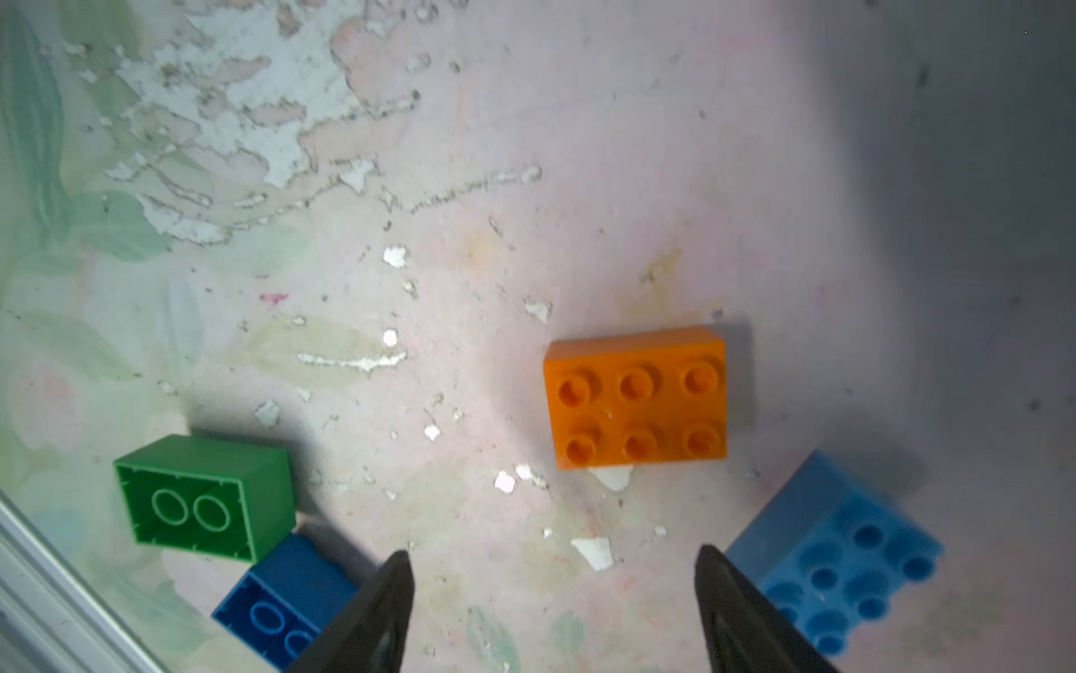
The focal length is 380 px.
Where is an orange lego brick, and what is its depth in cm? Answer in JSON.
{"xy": [637, 399], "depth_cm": 10.0}
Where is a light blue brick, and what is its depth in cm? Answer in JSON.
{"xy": [839, 565], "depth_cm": 10.6}
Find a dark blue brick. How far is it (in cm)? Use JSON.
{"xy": [278, 607], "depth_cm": 14.2}
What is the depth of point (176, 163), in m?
0.121
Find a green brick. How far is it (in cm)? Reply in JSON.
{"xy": [203, 497], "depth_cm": 12.9}
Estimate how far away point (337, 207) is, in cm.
11.9
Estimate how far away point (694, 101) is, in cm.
10.0
